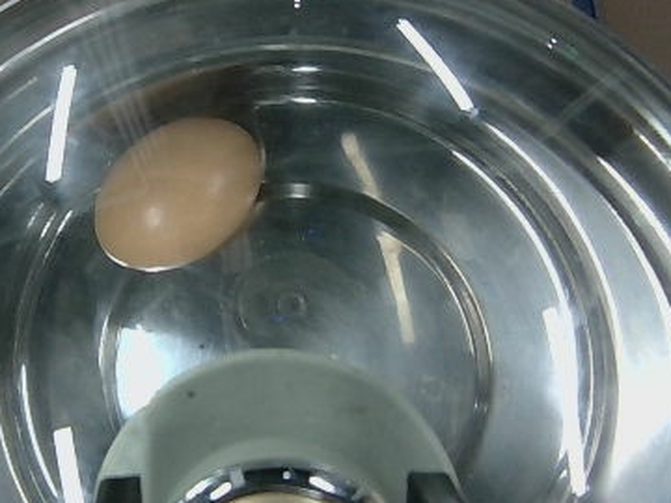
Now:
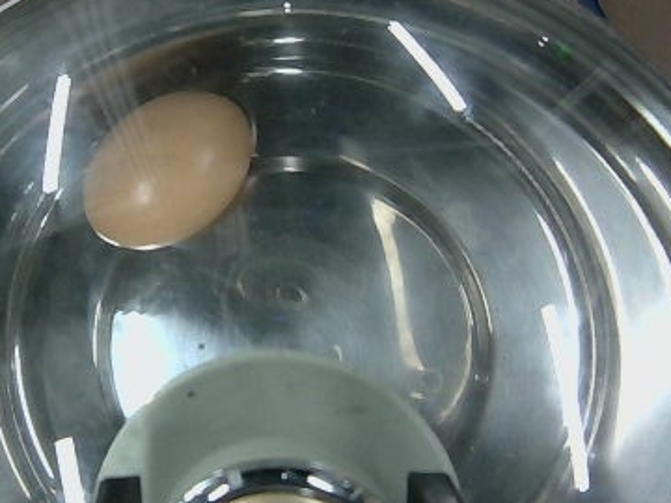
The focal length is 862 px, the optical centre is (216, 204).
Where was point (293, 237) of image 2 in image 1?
[298, 262]
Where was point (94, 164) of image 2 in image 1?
[107, 182]
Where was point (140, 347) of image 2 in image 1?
[145, 366]
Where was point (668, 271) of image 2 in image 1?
[666, 309]
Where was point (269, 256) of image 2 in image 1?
[274, 280]
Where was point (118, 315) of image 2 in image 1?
[123, 335]
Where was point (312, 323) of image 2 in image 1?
[314, 347]
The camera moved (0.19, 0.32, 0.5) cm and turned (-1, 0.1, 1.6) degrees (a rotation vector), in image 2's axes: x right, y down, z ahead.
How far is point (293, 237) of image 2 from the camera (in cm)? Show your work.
Match in image 1: (298, 262)
Lens distortion: small
Corrected for the turn = (298, 262) rotated by (1, -0.1, -1.6) degrees = (298, 245)
Disparity in y = 245 - 237 = 8 px, too small to triangulate
Depth: about 28.7 cm
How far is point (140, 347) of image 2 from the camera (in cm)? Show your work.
Match in image 1: (145, 366)
Lens distortion: small
Corrected for the turn = (145, 366) rotated by (1, -0.1, -1.6) degrees = (148, 352)
Disparity in x = 148 - 140 = 8 px, too small to triangulate
Depth: about 29.8 cm
